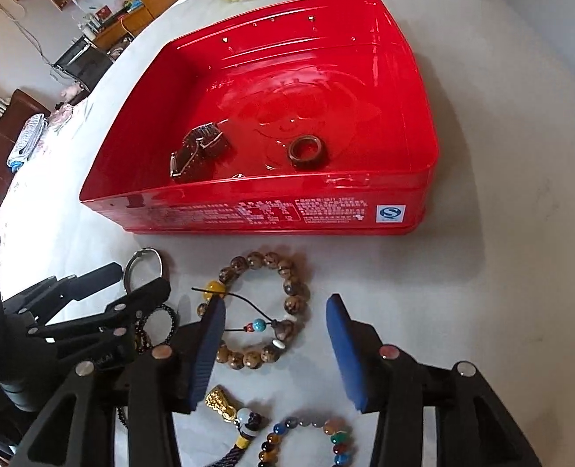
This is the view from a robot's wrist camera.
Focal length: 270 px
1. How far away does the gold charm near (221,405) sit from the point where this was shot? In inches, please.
5.7 in, roughly.
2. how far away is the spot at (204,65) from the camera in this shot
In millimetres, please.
That's 283 mm.
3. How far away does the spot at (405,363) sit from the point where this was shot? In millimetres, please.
The spot at (405,363) sits about 66 mm away.
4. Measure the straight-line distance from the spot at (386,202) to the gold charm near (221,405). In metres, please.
The distance is about 0.156 m.
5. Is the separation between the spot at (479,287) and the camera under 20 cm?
yes
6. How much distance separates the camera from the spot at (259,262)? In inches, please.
It's roughly 6.8 in from the lens.
